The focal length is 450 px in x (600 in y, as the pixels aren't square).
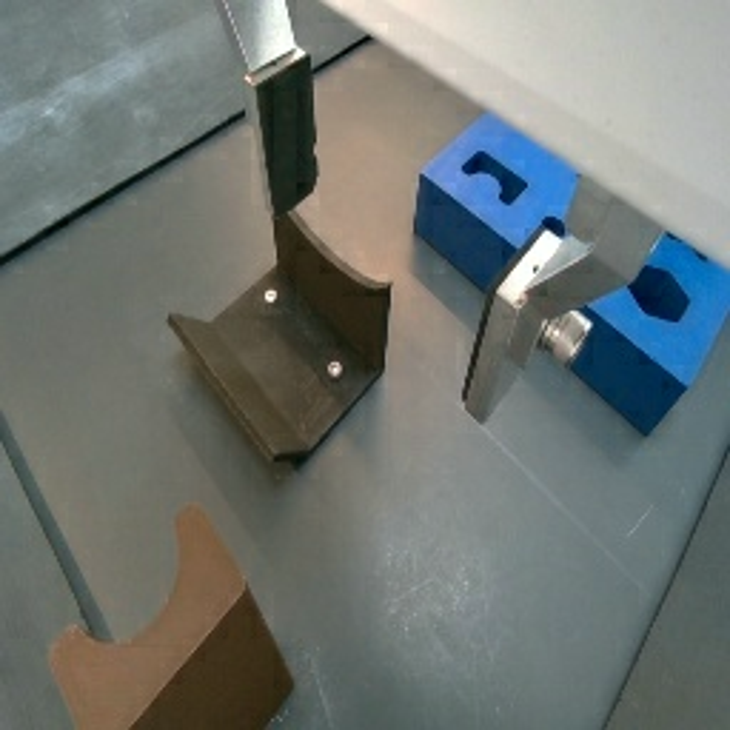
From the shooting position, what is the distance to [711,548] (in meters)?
0.270

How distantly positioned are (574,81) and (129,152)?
0.460m

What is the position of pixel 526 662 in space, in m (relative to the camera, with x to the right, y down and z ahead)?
(0.098, 0.130, 0.256)

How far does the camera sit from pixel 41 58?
15.58 inches

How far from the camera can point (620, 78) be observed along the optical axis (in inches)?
2.47

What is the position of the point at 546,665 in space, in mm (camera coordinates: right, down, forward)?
(110, 131, 255)

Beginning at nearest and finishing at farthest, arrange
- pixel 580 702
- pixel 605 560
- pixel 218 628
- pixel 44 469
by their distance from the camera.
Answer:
pixel 218 628, pixel 580 702, pixel 605 560, pixel 44 469

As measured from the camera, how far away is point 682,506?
30.0cm

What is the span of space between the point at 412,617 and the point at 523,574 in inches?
2.91

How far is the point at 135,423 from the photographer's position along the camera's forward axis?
1.051ft

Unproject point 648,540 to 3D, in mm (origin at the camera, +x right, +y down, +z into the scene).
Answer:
(191, 86, 289)

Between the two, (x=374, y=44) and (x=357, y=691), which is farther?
(x=374, y=44)

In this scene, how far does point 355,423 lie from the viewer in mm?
324

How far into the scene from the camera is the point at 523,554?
0.284 m

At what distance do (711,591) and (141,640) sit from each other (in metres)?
0.297

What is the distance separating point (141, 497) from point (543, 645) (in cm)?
26.3

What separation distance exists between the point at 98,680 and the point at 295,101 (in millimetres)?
139

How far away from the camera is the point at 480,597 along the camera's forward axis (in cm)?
27.2

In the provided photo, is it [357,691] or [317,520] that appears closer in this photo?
[357,691]

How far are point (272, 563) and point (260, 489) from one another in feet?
0.129

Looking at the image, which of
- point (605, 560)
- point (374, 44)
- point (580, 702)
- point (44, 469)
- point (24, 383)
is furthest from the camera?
point (374, 44)

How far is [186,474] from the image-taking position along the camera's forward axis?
30.4 centimetres

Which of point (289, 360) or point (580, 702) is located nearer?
point (580, 702)
